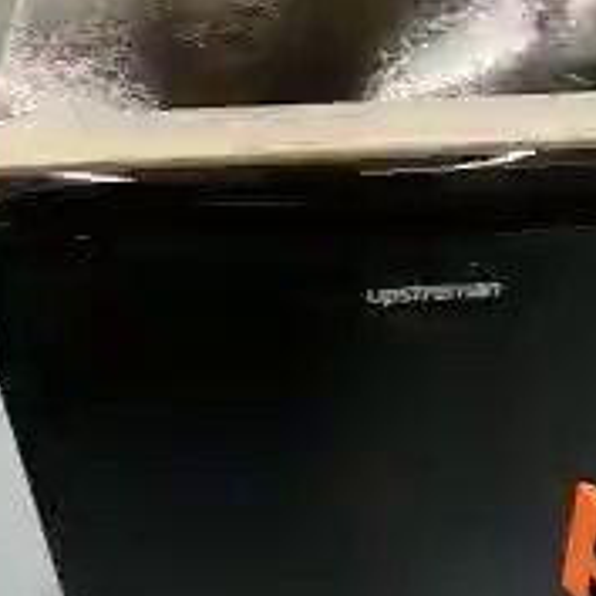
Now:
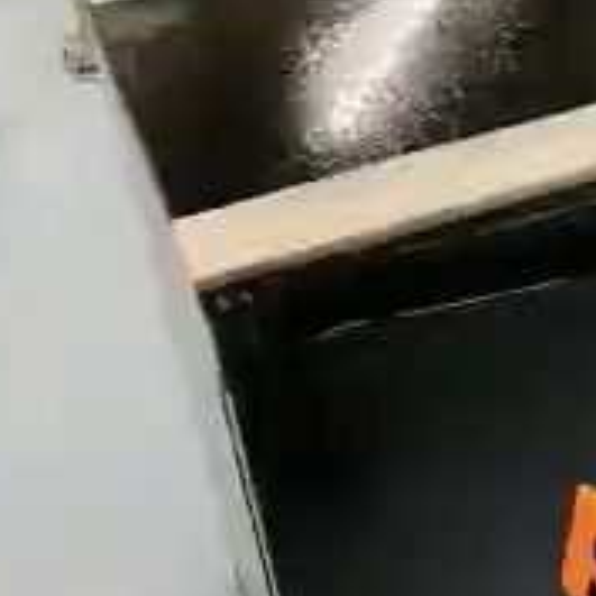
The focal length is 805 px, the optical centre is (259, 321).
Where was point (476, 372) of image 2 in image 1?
[198, 307]
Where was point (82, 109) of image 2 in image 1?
hidden
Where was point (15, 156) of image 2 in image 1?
hidden
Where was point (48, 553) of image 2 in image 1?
out of view
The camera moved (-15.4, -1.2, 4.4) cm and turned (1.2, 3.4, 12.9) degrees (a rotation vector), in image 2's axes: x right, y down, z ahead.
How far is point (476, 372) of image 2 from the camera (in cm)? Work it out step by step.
In image 1: (198, 307)
Lens distortion: small
Without the rotation = (198, 307) rotated by (-1.2, -3.4, -12.9) degrees = (150, 343)
Parallax in x = 150 - 476 = -326 px
Pixels from centre = 150 - 259 = -109 px
Depth = (focal length * move right - pixels from centre * move ahead) / parallax = (805 * (-15.4) - (-109) * 4.4) / (-326) = (-12397 - (-479.6)) / (-326) = -11917.4 / (-326) = 36.6 cm
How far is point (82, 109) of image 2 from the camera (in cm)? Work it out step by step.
In image 1: hidden, so can't triangulate
Depth by eye ≈ 240.5 cm
